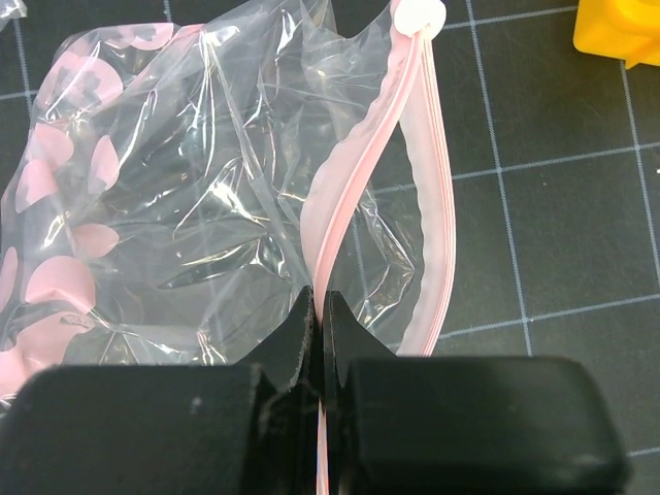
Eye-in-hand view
Query: Tell me how far into the scene the surface at 33,165 sits, measured from the camera. I need it in m. Return JSON.
Result: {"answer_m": 0.256}
Query: Calculate the distance from the surface at 460,266 to the surface at 557,107. I need it in m. Return JSON.
Result: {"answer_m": 0.135}
Query: Which is closer: the surface at 452,423, the surface at 530,202? Return JSON.
Result: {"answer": "surface at 452,423"}
Query: Next, the distance between the surface at 33,165 and the surface at 413,265. I need it in m. Return JSON.
Result: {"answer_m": 0.257}
Query: What's the distance between the surface at 73,165 and the surface at 452,423 in m? Return JSON.
Result: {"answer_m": 0.297}
Query: Is the surface at 413,265 less than 0.14 metres from the camera? Return JSON.
Result: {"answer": false}
